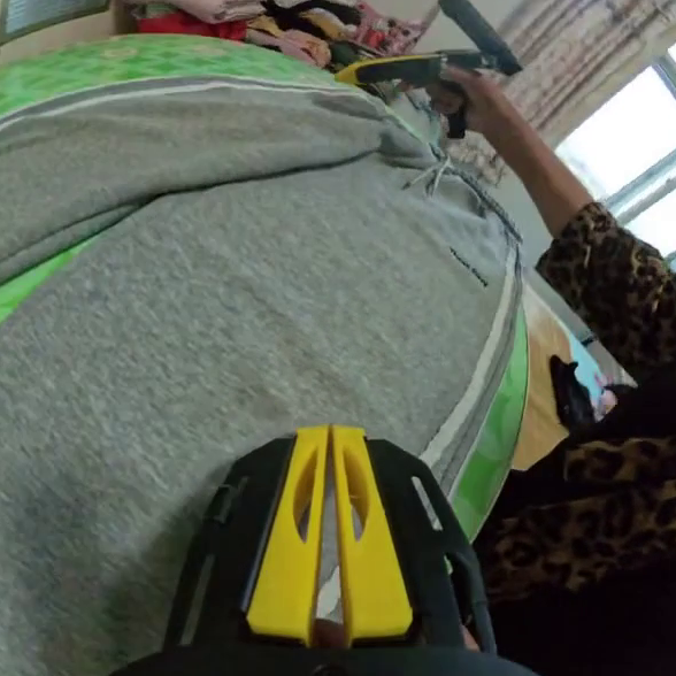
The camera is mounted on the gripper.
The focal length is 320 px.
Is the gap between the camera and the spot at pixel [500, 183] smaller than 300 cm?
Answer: yep
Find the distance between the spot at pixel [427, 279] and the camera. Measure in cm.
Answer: approx. 32.0 cm
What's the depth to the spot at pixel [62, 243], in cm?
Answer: approx. 16.3 cm
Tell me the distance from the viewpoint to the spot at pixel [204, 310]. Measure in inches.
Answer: approx. 7.3 in
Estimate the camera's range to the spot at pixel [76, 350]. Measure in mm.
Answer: approx. 139 mm
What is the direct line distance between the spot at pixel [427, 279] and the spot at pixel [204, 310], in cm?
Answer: approx. 21.7 cm
